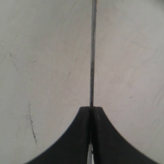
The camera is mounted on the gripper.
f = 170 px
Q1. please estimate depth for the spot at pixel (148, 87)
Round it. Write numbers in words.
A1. twenty centimetres

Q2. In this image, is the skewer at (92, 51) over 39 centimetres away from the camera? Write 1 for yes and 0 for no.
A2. 0

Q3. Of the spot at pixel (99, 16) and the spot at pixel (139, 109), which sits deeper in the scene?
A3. the spot at pixel (139, 109)

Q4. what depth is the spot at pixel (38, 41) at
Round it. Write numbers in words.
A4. twenty centimetres

